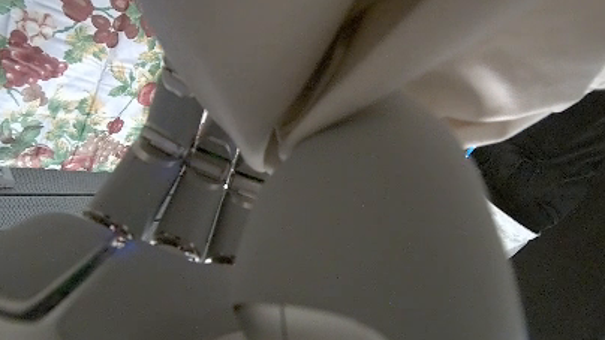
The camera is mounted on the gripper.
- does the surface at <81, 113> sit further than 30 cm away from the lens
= Yes
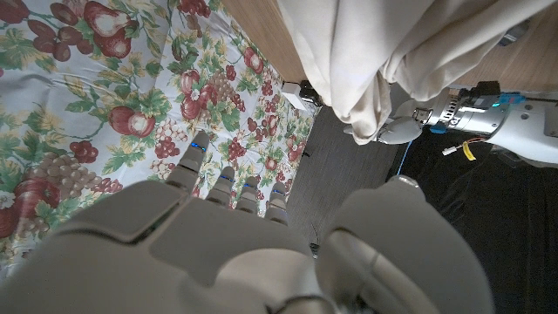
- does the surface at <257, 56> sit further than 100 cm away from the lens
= No
